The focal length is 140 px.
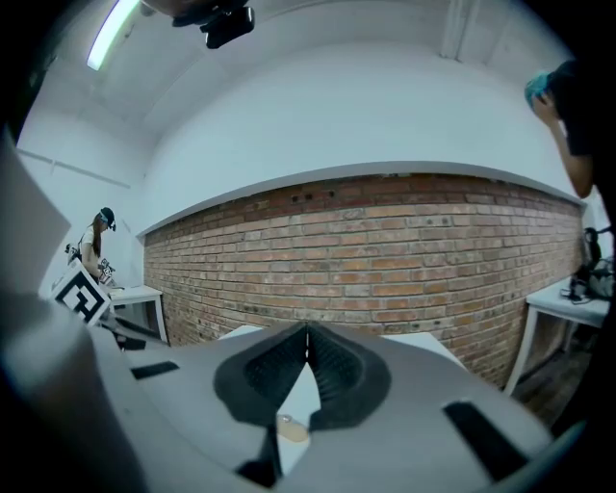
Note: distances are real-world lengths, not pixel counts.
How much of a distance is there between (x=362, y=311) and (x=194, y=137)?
183.7 centimetres

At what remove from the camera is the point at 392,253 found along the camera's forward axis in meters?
0.584

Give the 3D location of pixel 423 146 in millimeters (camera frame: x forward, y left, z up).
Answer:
(445, -487, 435)

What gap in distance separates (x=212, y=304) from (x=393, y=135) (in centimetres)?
138.9

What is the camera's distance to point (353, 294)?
2.012 feet

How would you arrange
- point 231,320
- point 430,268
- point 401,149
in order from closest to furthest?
point 401,149 < point 430,268 < point 231,320

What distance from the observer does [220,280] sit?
830 mm

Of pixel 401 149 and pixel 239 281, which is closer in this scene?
pixel 401 149

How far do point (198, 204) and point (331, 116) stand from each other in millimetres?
936

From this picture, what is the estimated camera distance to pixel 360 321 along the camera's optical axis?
1.943ft

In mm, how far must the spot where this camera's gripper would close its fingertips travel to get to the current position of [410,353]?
78

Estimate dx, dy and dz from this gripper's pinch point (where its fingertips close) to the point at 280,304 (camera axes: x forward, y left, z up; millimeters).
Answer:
(596, 139, -230)

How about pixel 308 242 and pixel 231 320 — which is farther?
pixel 231 320

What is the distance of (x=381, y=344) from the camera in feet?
0.225

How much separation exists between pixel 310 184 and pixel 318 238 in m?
0.291

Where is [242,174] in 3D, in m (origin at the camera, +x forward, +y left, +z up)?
(0.677, 0.355, 0.392)

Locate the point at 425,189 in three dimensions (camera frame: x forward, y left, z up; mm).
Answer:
(557, -558, 287)

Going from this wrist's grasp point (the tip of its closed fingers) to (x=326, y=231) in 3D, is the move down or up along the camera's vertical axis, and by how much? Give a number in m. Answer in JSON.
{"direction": "up", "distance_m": 0.135}

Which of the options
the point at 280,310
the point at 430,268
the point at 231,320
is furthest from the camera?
the point at 231,320

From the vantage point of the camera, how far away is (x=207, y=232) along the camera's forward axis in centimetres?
90.7

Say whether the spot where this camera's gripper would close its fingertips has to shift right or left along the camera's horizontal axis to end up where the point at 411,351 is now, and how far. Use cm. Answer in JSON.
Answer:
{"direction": "right", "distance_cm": 5.9}

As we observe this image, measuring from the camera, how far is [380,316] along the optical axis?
570 mm

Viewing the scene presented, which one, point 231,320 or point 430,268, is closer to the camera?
point 430,268

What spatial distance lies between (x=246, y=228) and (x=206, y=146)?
767 mm

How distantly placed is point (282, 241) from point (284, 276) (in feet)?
0.593

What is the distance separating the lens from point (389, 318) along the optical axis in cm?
55.8

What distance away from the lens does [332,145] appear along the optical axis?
21.79 inches
